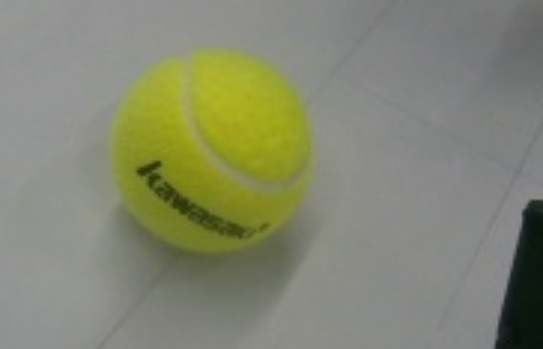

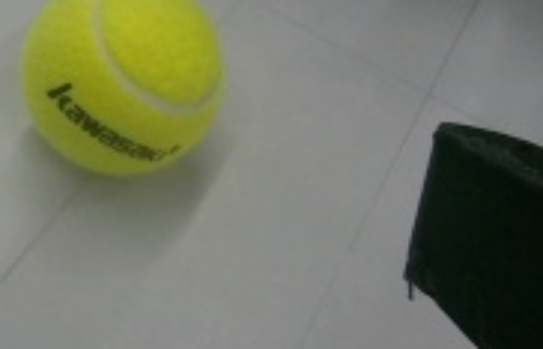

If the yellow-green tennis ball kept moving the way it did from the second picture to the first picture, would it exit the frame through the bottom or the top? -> the bottom
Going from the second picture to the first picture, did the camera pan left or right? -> left
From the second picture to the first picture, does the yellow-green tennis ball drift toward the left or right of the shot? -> right
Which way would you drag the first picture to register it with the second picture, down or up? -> up
